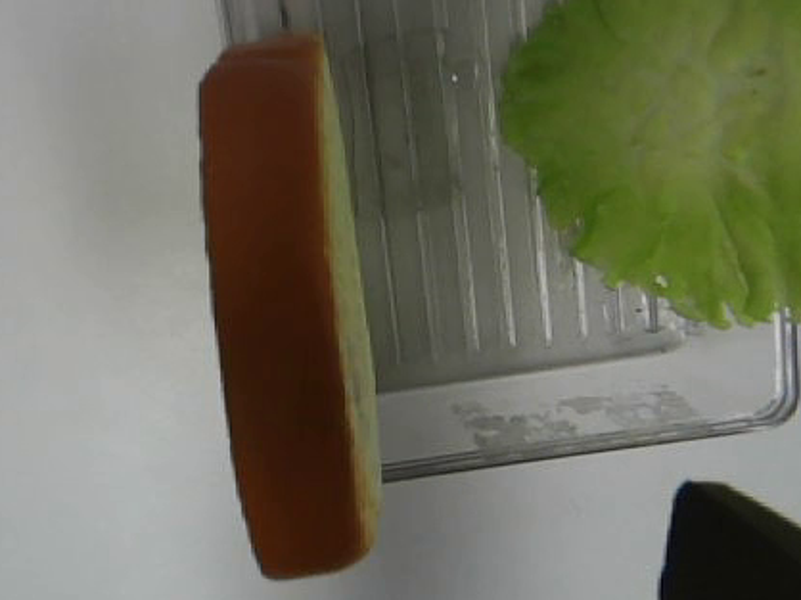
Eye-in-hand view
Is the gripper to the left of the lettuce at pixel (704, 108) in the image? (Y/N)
Y
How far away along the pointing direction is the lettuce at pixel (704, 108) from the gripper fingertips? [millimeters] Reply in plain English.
For the fingertips to be even with the lettuce at pixel (704, 108), the arm must advance 151 mm.
